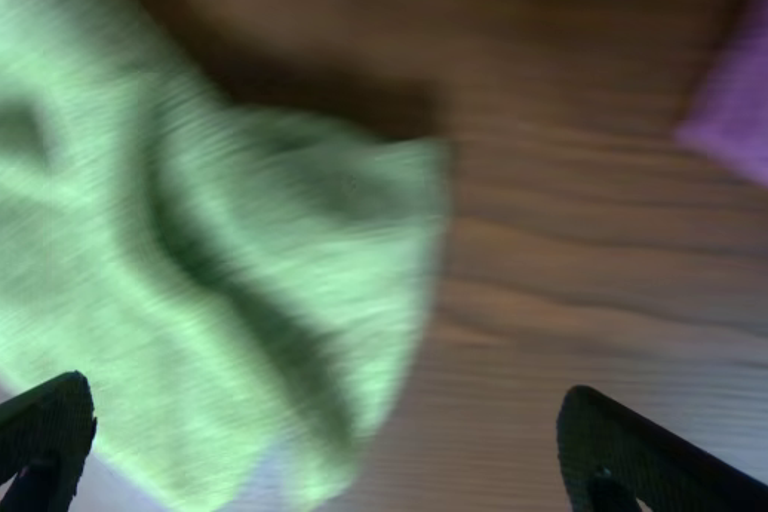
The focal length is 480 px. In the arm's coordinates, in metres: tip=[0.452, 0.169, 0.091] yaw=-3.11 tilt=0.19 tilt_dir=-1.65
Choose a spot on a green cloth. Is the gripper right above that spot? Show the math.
Green cloth: pixel (157, 238)
Where the gripper would land: (319, 274)
Gap right in the image ≈ -0.063 m
Gap up in the image ≈ 0.014 m
Image right, in the arm's axes = (cos(yaw), sin(yaw)) = (cos(-3.11), sin(-3.11)) = (-1.000, -0.032)
Image up, in the arm's axes = (-sin(yaw), cos(yaw)) = (0.032, -1.000)
Move = gap right * image right + gap up * image up = -0.063 * (-1.000, -0.032) + 0.014 * (0.032, -1.000) = (0.063, -0.012) m
Target = tip + move = (0.452, 0.169) + (0.063, -0.012) = (0.515, 0.157) m
Length of the move = sqrt(0.063^2 + (-0.012)^2) = 0.064 m
Lined up (within 0.02 m)? 0.064 >= 0.02, so no
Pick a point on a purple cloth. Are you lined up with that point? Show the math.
Purple cloth: pixel (740, 126)
Where the gripper would land: (319, 274)
Gap right in the image ≈ 0.150 m
Gap up in the image ≈ 0.056 m
Image right, in the arm's axes = (cos(yaw), sin(yaw)) = (cos(-3.11), sin(-3.11)) = (-1.000, -0.032)
Image up, in the arm's axes = (-sin(yaw), cos(yaw)) = (0.032, -1.000)
Move = gap right * image right + gap up * image up = 0.150 * (-1.000, -0.032) + 0.056 * (0.032, -1.000) = (-0.148, -0.061) m
Target = tip + move = (0.452, 0.169) + (-0.148, -0.061) = (0.304, 0.108) m
Length of the move = sqrt((-0.148)^2 + (-0.061)^2) = 0.160 m
Lined up (within 0.02 m)? 0.160 >= 0.02, so no
